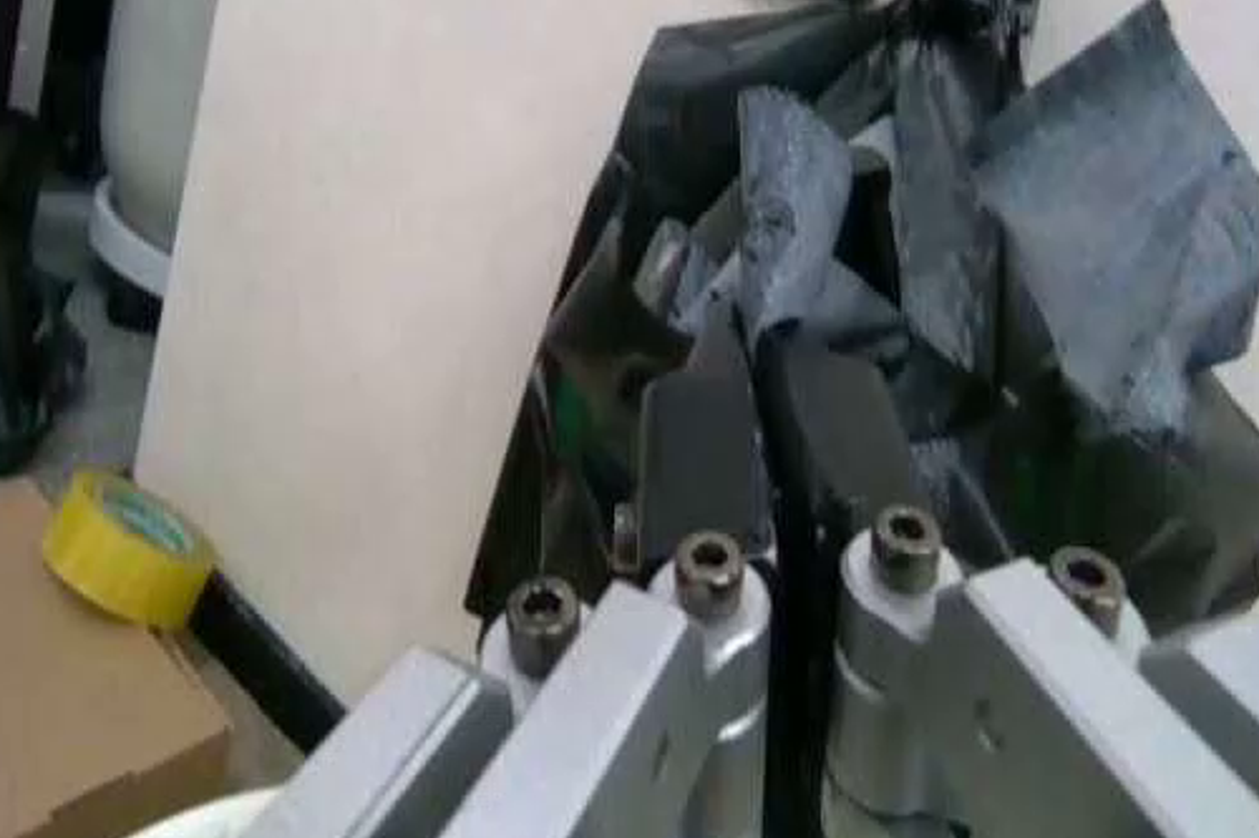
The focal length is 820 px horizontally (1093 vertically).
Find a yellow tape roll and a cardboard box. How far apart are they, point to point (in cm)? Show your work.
Yellow tape roll: pixel (122, 547), depth ~ 63.1 cm
Cardboard box: pixel (39, 728), depth ~ 53.5 cm
Difference across the image ~ 7.2 cm
Depth difference = 63.1 - 53.5 = 9.6 cm
Total distance = sqrt(difference across the image**2 + depth difference**2) = sqrt(7.2**2 + 9.6**2) = 12.0 cm
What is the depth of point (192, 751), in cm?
57.8
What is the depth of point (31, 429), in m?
0.82
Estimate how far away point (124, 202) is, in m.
1.06
